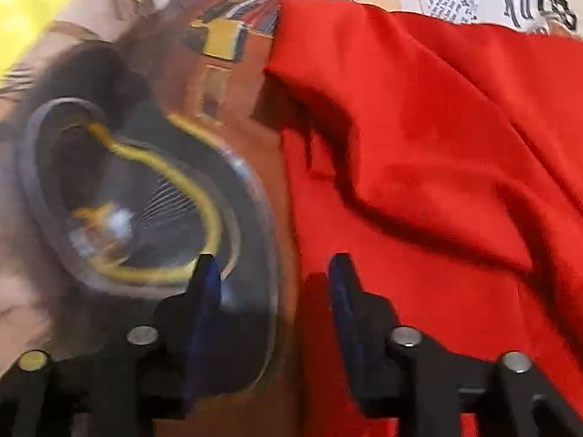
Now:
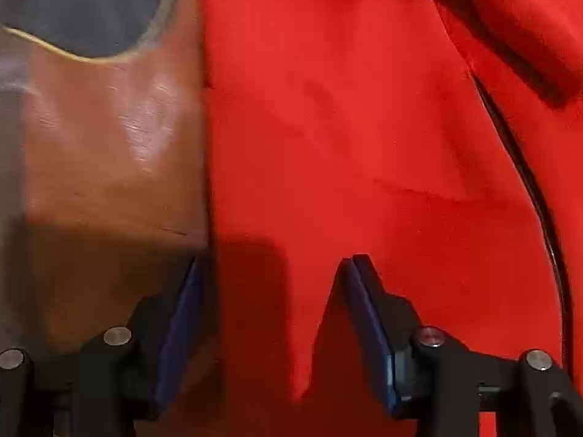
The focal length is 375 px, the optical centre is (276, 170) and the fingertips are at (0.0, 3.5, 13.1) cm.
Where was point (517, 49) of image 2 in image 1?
out of view
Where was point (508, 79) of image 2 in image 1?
[566, 366]
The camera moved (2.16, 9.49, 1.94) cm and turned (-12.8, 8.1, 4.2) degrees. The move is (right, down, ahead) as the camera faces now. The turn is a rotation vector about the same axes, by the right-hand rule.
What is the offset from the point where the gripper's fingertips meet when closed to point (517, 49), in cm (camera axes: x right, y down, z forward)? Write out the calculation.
Same point in image 1: out of view, so can't triangulate
Estimated depth ≈ 14.1 cm
Right of the camera ≈ 11.2 cm
Down from the camera ≈ -5.6 cm
From the fingertips = (right, down, depth) - fingertips = (11.2, -5.6, 14.1) - (0.0, 3.5, 13.1) = (11.2, -9.1, 1.0) cm
Between the fingers? no
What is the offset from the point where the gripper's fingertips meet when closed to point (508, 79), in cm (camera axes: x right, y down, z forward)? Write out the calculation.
Same point in image 1: (566, 366)
Lens distortion: too large to triangulate
Estimated depth ≈ 13.8 cm
Right of the camera ≈ 10.2 cm
Down from the camera ≈ -4.0 cm
From the fingertips = (right, down, depth) - fingertips = (10.2, -4.0, 13.8) - (0.0, 3.5, 13.1) = (10.2, -7.5, 0.7) cm
Between the fingers? no
